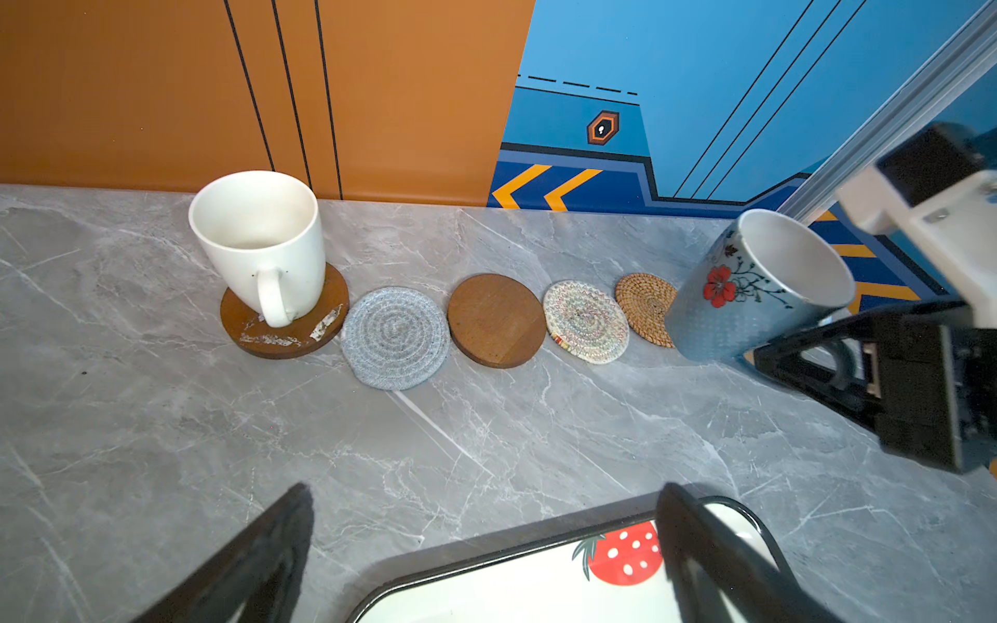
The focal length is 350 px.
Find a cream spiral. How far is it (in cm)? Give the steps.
Position in the image: (584, 320)
Opposite edges: (546, 291), (624, 351)
Size in pixels = √((624 − 546)² + (351 − 291)²) = 98 px
Real size ≈ 10.9 cm
Depth = focal length × real size / size in pixels = 350 × 10.9 / 98 = 38.9 cm
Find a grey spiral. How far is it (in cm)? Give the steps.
Position in the image: (396, 337)
Opposite edges: (343, 356), (446, 319)
Size in pixels = √((446 − 343)² + (356 − 319)²) = 109 px
Real size ≈ 10.3 cm
Depth = focal length × real size / size in pixels = 350 × 10.3 / 109 = 33.1 cm
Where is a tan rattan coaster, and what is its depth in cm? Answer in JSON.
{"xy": [645, 308], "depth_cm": 44.1}
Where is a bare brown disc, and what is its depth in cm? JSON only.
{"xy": [496, 320], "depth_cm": 37.3}
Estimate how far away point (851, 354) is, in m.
0.208
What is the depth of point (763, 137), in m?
0.532
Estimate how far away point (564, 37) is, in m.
0.375
